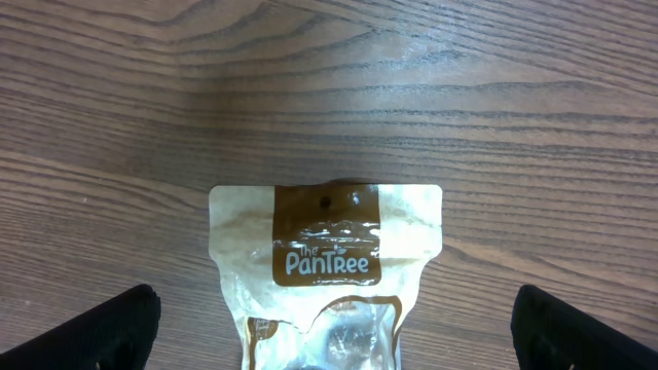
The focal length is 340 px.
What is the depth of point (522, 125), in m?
0.21
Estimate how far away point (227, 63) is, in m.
0.20
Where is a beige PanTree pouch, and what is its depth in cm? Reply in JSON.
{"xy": [323, 248], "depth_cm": 21.3}
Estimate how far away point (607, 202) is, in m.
0.23
